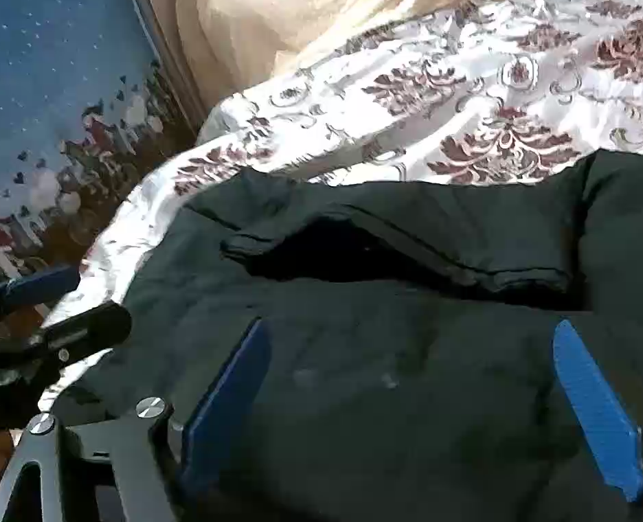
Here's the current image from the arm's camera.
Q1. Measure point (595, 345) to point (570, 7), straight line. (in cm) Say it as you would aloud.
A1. One hundred one centimetres

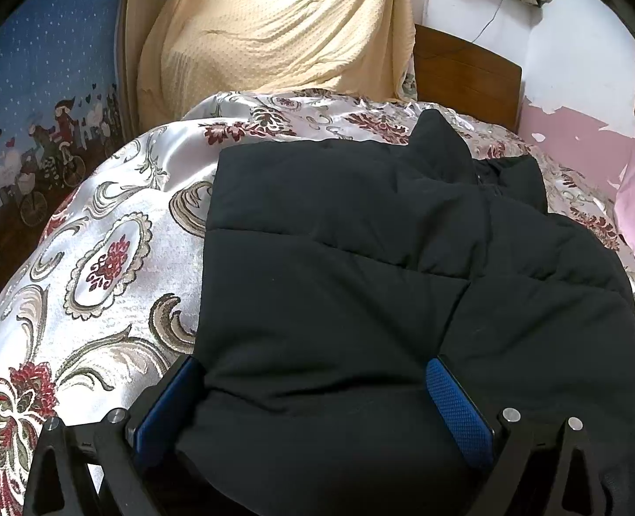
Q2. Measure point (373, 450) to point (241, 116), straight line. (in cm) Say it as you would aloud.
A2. Forty-four centimetres

